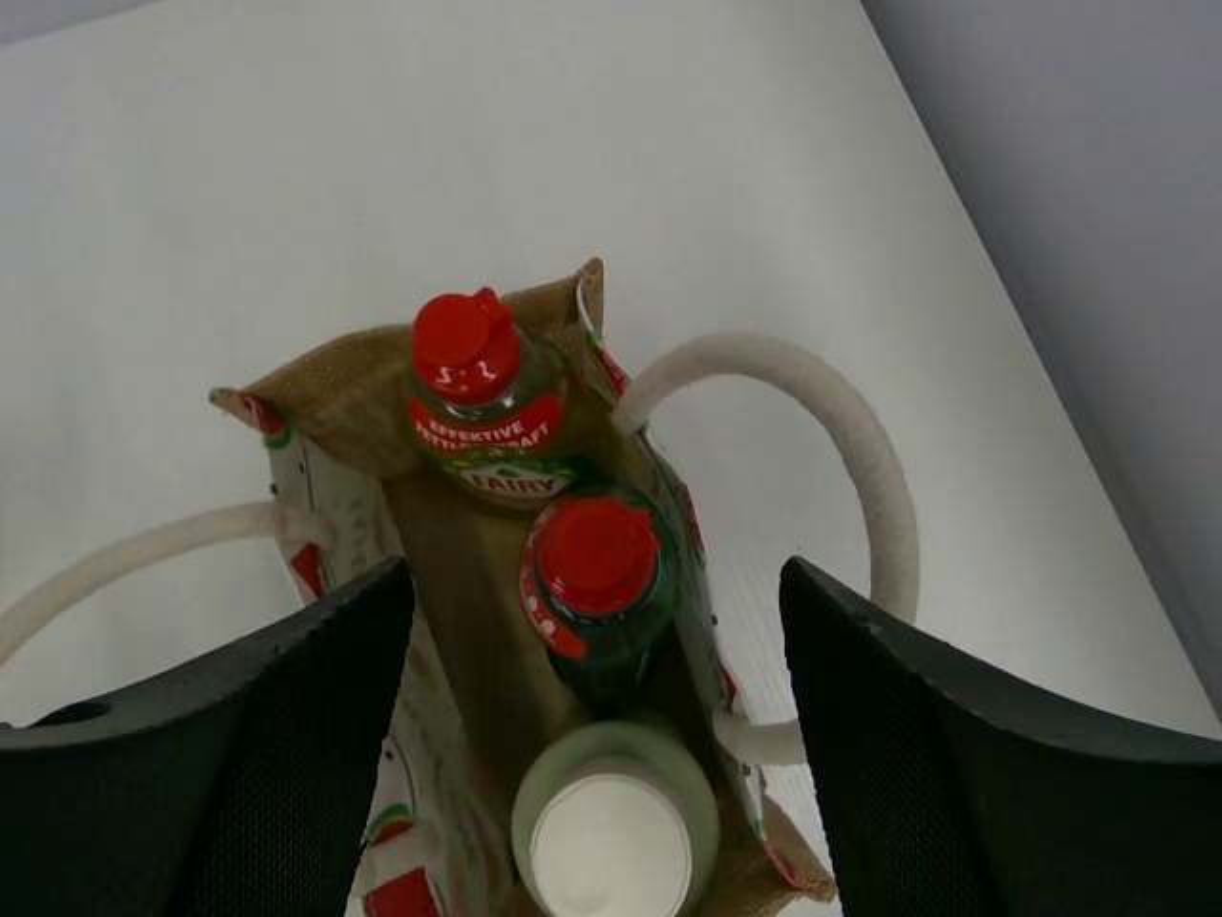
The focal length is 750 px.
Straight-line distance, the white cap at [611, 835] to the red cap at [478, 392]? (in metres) They're about 0.133 m apart.
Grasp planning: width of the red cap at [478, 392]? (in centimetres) It's about 3.1 cm across.
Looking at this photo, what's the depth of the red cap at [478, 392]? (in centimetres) Depth: 21.2 cm.
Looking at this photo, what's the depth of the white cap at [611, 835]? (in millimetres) 215 mm.
